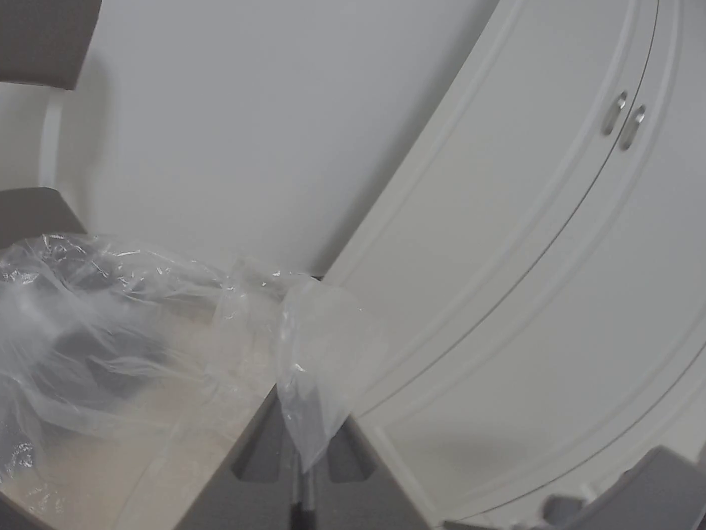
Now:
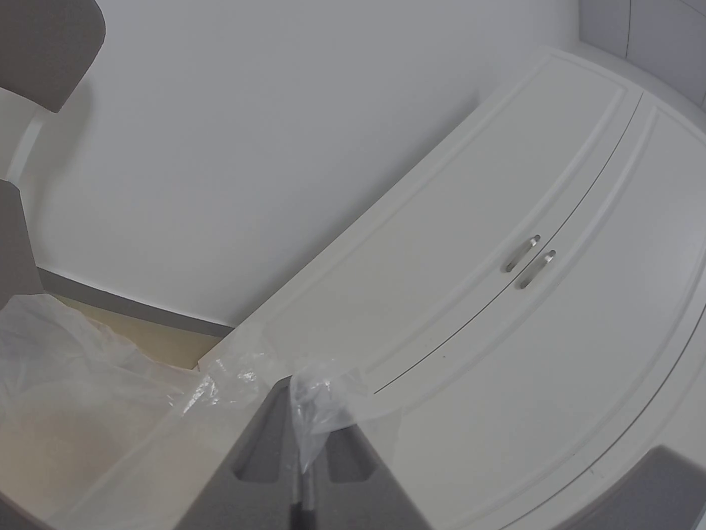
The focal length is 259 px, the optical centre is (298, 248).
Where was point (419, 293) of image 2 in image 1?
[526, 178]
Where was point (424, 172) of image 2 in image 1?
[485, 54]
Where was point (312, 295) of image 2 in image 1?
[408, 214]
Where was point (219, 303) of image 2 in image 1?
[299, 257]
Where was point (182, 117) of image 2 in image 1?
[214, 62]
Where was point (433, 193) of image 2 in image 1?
[503, 72]
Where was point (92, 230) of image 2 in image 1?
[153, 219]
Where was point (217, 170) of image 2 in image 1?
[266, 110]
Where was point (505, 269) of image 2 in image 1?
[604, 132]
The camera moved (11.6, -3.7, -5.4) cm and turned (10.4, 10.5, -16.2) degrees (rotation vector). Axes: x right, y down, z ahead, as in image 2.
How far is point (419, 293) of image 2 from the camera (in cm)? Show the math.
Same point in image 1: (526, 178)
Lens distortion: too large to triangulate
Depth ≈ 54.6 cm
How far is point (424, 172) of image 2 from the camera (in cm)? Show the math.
Same point in image 1: (485, 54)
Lens distortion: too large to triangulate
Depth ≈ 65.3 cm
